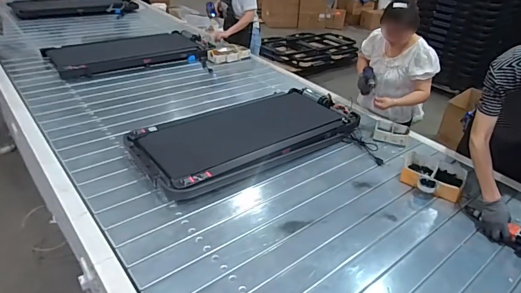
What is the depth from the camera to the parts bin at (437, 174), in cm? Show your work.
Edge pixels: (402, 166), (464, 187)
Actual size across the line of sight ≈ 28.2 cm
Size in the image = √((464 − 402)² + (187 − 166)²) = 65 px
Focal length ≈ 370 px
Depth = focal length × actual size / size in the image = 370 × 28.2 / 65 = 160.5 cm
